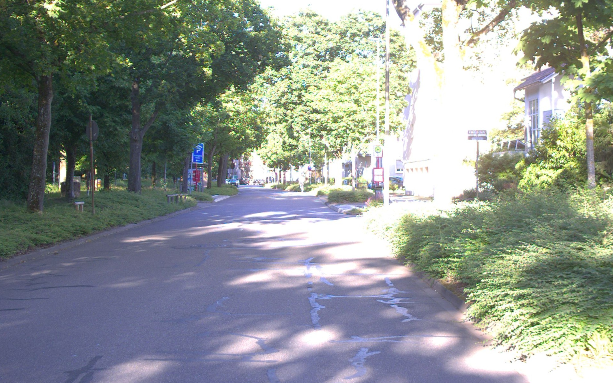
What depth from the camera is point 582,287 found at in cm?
911

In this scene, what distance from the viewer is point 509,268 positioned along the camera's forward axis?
1083 cm

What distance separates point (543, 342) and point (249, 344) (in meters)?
2.74

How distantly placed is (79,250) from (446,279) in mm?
10745

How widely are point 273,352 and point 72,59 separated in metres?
20.9

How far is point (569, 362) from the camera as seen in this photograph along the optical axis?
852cm

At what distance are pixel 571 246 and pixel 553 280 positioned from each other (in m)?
1.22

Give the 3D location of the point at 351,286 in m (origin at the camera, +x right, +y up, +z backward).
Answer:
(0.64, -1.34, -15.66)

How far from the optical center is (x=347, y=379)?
330 inches

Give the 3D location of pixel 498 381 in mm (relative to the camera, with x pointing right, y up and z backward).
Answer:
(1475, -1447, -8446)

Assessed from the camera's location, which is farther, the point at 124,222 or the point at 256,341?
the point at 124,222

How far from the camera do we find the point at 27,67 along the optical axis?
31.5 meters

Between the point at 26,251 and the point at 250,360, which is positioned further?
the point at 26,251

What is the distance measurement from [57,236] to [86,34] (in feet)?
21.2

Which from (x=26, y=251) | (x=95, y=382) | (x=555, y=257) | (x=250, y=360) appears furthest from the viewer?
(x=26, y=251)

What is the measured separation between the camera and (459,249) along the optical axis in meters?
13.8

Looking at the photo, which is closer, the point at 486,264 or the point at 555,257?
the point at 555,257

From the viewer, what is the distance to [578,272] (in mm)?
9700

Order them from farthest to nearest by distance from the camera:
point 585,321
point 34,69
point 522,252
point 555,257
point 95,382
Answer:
point 34,69 > point 522,252 > point 555,257 > point 585,321 > point 95,382

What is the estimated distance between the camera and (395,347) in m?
10.1

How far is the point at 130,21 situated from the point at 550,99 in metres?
25.3

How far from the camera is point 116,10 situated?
28.2 metres

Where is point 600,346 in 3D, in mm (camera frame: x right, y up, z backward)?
(2277, -1198, -8526)
